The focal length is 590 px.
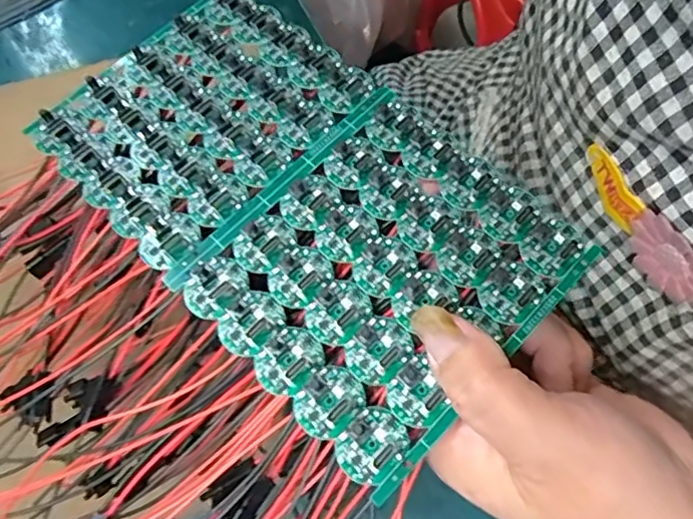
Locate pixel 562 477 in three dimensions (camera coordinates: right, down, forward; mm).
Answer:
(60, 60, 161)

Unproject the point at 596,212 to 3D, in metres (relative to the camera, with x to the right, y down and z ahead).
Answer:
(0.103, -0.019, 0.236)

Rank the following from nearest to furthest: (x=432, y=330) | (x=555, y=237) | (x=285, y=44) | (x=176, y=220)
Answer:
(x=432, y=330)
(x=555, y=237)
(x=176, y=220)
(x=285, y=44)

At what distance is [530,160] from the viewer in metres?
0.29

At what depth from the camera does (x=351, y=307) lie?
19.7 cm

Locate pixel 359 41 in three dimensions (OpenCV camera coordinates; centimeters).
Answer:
(1.6, -26.2, 70.2)

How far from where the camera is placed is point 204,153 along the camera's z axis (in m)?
0.23

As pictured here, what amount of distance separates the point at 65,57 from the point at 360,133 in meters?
0.23

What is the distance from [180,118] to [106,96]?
0.03m

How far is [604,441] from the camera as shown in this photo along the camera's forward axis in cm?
16.3

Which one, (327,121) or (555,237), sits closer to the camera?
(555,237)

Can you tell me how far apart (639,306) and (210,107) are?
0.632 ft

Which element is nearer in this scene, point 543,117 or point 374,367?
point 374,367

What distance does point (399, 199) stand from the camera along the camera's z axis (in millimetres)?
209

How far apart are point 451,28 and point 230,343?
1113 mm

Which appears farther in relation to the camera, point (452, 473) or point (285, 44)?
point (285, 44)

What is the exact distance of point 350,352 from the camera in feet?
0.63

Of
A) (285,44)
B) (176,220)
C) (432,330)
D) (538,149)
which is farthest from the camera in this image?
(538,149)

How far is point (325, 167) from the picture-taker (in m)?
0.22

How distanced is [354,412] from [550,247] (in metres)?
0.09

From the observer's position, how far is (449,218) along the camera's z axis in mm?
204

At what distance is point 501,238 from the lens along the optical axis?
0.20 metres
